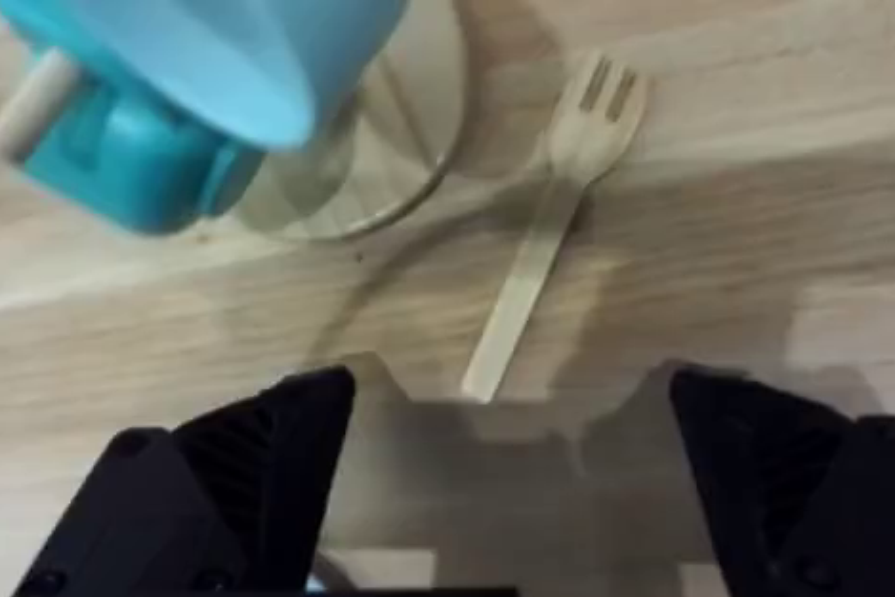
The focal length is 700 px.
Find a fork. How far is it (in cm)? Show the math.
Pixel: (598, 115)
Edges: (476, 400), (619, 65)
Size in pixels = √((619 - 476)² + (400 - 65)²) = 364 px
Real size ≈ 11.3 cm
Depth = focal length · real size / size in pixels = 700 · 11.3 / 364 = 21.7 cm
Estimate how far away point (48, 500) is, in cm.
23.3
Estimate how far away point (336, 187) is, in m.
0.217
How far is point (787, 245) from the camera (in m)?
0.209
